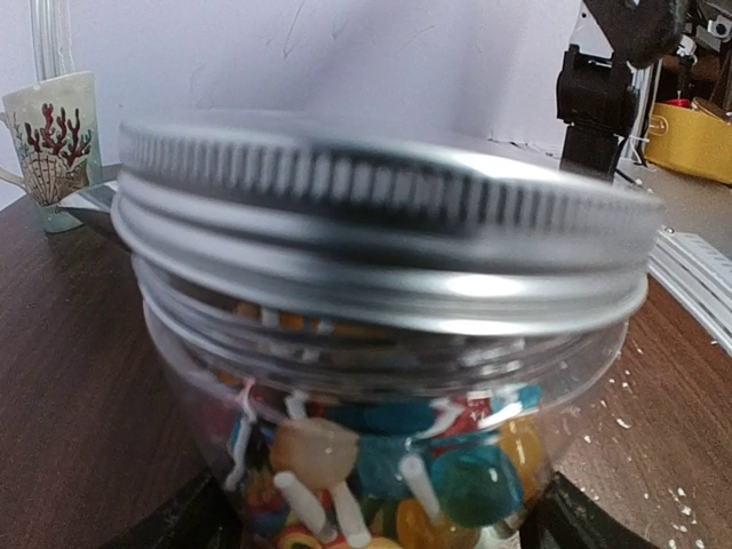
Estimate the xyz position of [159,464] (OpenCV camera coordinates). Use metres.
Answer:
(-0.078, 0.065, 0.114)

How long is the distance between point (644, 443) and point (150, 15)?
69.8cm

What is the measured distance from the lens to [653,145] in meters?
0.562

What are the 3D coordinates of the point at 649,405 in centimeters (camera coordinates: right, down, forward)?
(12.4, 5.4, 13.9)

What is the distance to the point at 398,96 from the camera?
53.1 cm

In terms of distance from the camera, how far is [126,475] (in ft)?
0.353

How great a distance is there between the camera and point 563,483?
0.074 metres

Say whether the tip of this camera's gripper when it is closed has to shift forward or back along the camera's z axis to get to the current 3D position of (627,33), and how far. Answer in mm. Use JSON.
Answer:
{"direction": "back", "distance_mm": 32}

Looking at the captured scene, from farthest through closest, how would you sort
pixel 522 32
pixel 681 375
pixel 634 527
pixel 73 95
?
pixel 522 32 > pixel 73 95 > pixel 681 375 > pixel 634 527

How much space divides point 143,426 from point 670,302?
1.005 ft

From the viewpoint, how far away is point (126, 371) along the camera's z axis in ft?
0.493

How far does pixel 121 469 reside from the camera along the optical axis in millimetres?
109

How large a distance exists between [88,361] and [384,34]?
538mm

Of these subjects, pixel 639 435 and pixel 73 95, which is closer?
pixel 639 435

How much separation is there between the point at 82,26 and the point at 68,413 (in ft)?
2.026

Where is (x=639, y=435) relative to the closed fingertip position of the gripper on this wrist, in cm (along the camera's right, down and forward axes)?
(10.9, 0.9, 3.4)

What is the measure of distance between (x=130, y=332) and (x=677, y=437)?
267 millimetres

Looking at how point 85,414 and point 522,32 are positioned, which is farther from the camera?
point 522,32

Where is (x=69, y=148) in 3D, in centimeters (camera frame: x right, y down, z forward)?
(-26.5, -11.9, 24.5)

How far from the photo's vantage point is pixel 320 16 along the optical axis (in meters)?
0.450

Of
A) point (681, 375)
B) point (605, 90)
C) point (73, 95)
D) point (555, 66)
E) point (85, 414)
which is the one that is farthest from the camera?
point (555, 66)

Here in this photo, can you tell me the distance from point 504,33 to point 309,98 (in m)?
0.320

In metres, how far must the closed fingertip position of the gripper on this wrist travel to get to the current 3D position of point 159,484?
0.080

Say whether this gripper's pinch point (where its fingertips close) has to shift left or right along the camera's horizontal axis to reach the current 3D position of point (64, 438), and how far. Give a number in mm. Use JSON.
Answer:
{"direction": "left", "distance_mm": 129}

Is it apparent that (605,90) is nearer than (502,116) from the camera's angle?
Yes

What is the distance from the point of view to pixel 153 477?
4.30 inches

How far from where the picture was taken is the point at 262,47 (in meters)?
0.465
